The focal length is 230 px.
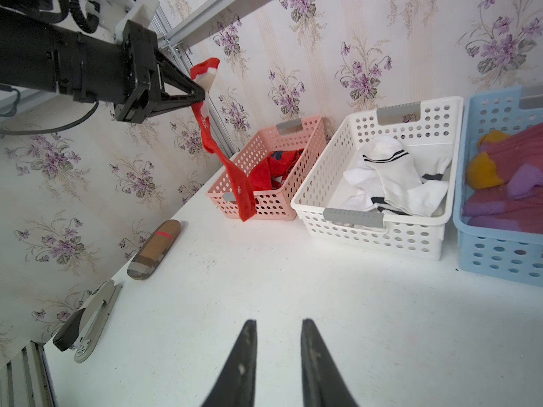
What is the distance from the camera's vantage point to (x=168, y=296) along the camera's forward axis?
17.98 inches

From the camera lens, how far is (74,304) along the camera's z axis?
1.959ft

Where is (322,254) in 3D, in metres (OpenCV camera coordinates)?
(0.085, 0.078, 0.378)

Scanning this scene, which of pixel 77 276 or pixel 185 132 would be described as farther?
pixel 185 132

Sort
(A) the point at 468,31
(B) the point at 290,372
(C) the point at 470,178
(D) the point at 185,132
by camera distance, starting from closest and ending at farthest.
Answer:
1. (B) the point at 290,372
2. (C) the point at 470,178
3. (A) the point at 468,31
4. (D) the point at 185,132

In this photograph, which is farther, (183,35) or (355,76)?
(183,35)

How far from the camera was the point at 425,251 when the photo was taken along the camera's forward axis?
286mm

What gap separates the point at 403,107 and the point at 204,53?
584 millimetres

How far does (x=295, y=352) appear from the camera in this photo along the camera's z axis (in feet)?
0.95

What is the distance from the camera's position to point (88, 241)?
61.2 cm

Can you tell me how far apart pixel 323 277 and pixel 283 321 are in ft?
0.27

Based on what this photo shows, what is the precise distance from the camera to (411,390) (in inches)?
8.70

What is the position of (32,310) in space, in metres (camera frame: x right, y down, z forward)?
(-0.557, 0.233, 0.541)

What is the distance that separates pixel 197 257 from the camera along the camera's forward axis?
510mm

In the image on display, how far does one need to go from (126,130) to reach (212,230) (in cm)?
38.8

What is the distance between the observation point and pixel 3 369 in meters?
0.50

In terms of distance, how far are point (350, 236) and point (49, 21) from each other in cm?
40.5

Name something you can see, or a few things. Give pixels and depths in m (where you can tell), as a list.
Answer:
- stapler (88,324): 0.462 m
- sock (230,167)
- brown plaid case (155,253): 0.542 m
